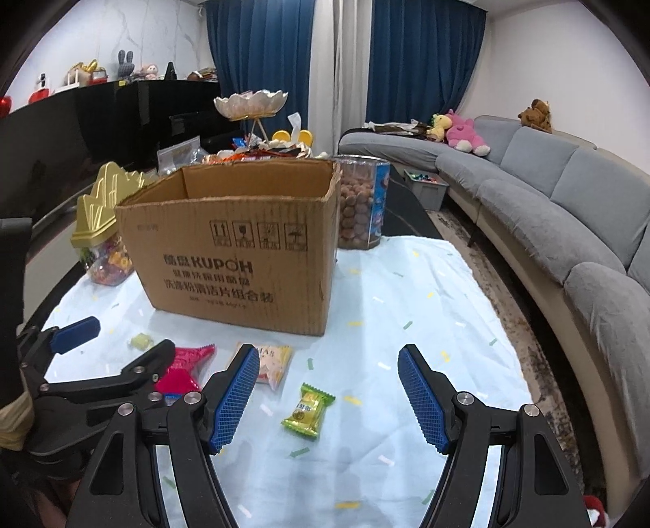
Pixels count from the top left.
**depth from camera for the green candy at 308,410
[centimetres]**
about 18 cm

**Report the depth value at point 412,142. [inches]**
about 66 in

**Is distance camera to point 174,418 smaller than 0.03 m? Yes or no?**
no

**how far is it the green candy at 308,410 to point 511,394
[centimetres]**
about 21 cm

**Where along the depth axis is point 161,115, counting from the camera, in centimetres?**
about 134 cm

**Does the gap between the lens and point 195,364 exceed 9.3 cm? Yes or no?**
yes

